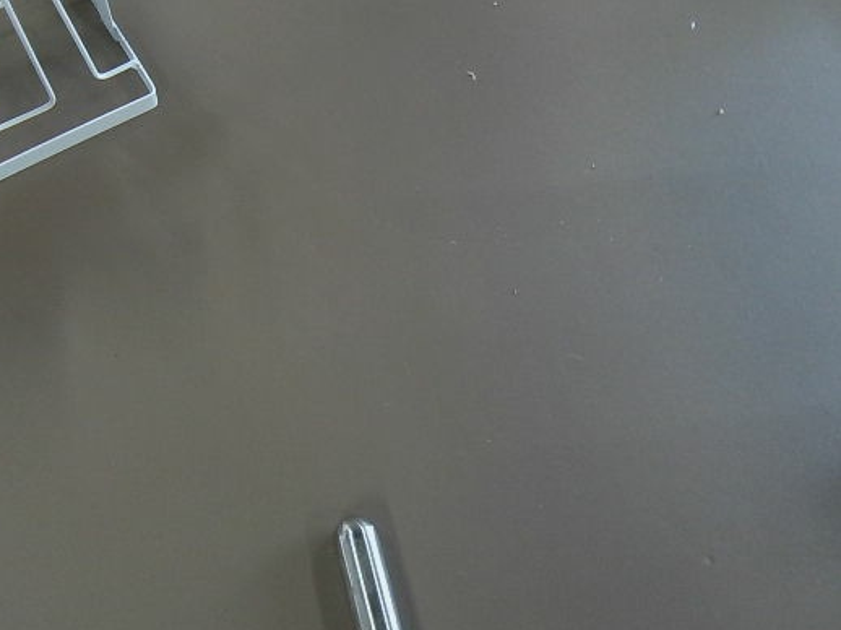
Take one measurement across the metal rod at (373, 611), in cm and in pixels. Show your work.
True size ~ 2.1 cm
Endpoints: (355, 616), (394, 606)
Apparent size = sqrt((394 - 355)**2 + (616 - 606)**2) = 40 px
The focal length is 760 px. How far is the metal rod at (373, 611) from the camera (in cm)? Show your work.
Depth = focal length * true size / apparent size = 760 * 2.1 / 40 = 39.9 cm
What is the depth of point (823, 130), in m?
0.530
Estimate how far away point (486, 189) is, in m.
0.486
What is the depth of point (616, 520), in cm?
43.2
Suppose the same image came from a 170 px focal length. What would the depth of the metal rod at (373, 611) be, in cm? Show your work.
Depth = focal length * true size / apparent size = 170 * 2.1 / 40 = 8.9 cm
